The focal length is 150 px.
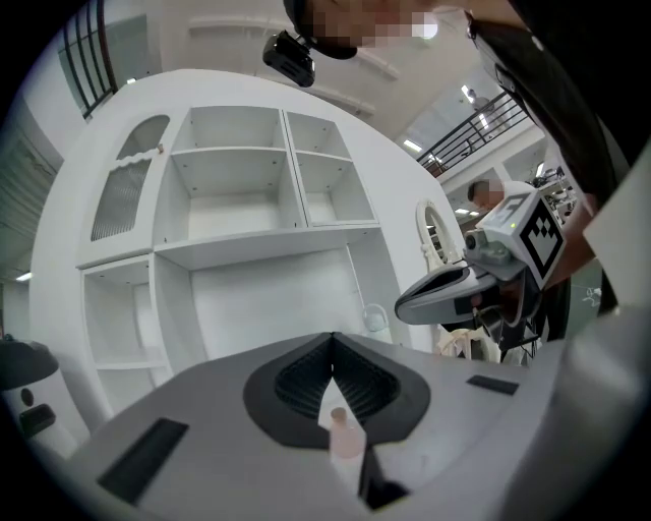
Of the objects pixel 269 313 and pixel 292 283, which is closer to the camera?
pixel 269 313

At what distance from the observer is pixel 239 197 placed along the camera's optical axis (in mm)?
602

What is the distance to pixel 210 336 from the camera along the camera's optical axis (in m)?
0.45

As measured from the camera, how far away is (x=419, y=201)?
4.102ft

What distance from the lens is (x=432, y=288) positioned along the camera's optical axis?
164 mm

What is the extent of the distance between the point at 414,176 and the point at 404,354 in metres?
1.93

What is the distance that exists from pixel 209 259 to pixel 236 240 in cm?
17.3

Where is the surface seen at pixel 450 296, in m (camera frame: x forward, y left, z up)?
(0.118, -0.113, -0.035)

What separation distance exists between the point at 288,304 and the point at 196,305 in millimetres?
352

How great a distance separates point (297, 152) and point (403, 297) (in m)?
0.58

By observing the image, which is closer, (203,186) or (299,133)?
(203,186)

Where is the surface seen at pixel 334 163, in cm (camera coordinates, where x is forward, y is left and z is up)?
(59.0, -2.6, 40.4)

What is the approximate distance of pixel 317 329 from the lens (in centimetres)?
61.6

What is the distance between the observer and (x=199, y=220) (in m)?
0.51

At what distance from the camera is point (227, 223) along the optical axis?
55.9cm

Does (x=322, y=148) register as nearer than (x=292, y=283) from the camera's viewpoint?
No

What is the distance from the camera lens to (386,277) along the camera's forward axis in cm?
57.5

